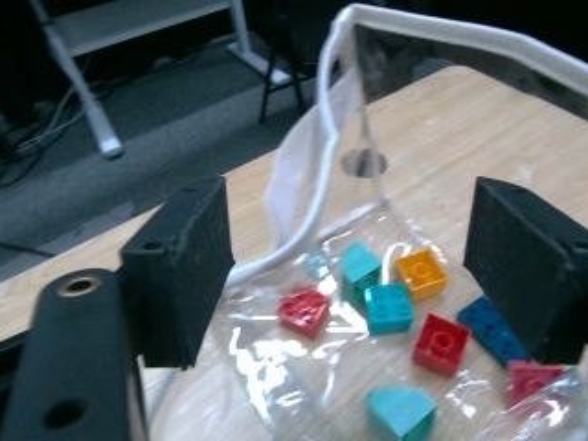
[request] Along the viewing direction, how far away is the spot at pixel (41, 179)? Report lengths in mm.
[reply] 1569 millimetres.
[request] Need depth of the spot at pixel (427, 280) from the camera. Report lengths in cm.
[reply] 31 centimetres.
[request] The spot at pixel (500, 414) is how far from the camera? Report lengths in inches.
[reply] 10 inches.
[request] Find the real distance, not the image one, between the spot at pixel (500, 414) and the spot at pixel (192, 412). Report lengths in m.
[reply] 0.21 metres.
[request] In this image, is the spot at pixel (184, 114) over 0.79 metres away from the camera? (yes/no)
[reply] Yes.
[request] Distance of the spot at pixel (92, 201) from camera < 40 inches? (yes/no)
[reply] No.
